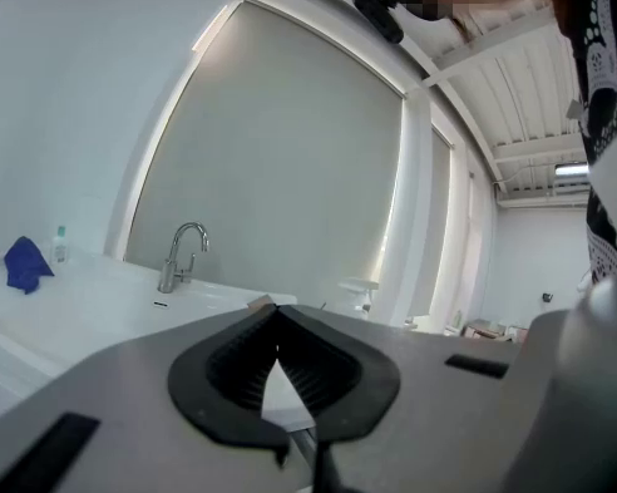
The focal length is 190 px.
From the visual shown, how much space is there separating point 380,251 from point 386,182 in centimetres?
51.9

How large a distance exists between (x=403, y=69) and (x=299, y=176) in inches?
55.58

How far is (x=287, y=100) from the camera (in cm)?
88.5

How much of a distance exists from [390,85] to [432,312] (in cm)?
226.7

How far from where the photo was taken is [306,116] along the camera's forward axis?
0.958m

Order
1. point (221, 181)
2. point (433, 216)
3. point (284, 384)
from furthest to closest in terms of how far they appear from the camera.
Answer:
point (433, 216) → point (221, 181) → point (284, 384)

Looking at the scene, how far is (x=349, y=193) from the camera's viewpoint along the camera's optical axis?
1.186 m

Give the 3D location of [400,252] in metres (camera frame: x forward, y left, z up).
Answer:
(1.346, -0.663, -0.056)

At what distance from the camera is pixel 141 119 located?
43.1 cm

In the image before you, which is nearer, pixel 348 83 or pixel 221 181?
pixel 221 181

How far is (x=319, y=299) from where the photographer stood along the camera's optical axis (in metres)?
1.169

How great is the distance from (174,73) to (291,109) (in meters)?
0.643

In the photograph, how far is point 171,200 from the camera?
2.237 ft

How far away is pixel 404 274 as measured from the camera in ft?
4.287

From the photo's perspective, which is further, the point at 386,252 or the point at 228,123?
the point at 386,252

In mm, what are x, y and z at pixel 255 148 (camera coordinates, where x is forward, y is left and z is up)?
(840, 259, 490)

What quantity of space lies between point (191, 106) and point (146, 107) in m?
0.271

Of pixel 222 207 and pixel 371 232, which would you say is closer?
pixel 222 207

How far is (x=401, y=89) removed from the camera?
1.363 m

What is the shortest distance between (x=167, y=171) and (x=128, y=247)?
15.43 inches

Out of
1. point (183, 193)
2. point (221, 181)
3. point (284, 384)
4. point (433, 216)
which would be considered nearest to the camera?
point (284, 384)

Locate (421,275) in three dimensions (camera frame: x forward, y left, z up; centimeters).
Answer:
(173.1, -107.2, -29.2)

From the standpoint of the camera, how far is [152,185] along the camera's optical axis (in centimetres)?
62.8
